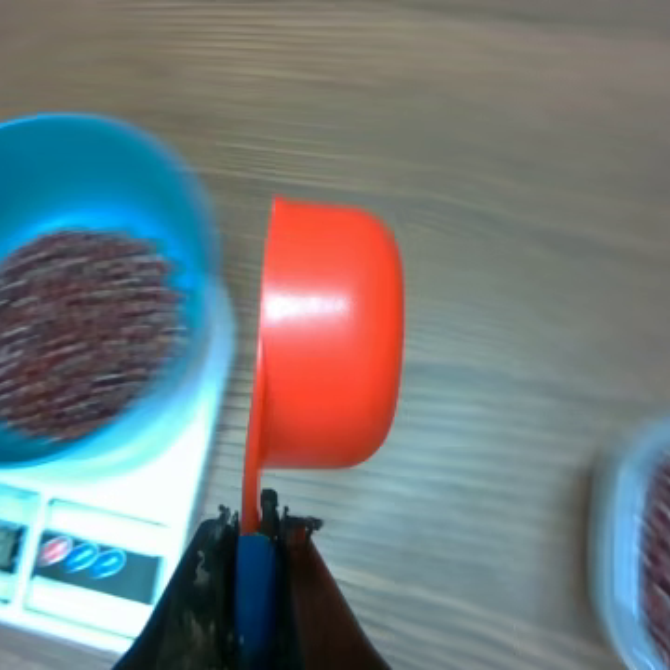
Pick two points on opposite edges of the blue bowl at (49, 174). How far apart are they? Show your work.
Physical size ≈ 16.3 cm
Edges: (29, 118), (29, 462)
Size in pixels = 462 − 118 = 344 px
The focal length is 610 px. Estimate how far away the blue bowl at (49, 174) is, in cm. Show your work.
Distance from the camera = focal length × physical size ÷ size in pixels = 610 × 16.3 ÷ 344 = 28.9 cm
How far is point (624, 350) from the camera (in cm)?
32.6
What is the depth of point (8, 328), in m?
0.313
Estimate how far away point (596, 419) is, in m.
0.316
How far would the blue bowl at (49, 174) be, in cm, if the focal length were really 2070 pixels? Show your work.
Distance from the camera = focal length × physical size ÷ size in pixels = 2070 × 16.3 ÷ 344 = 98.1 cm
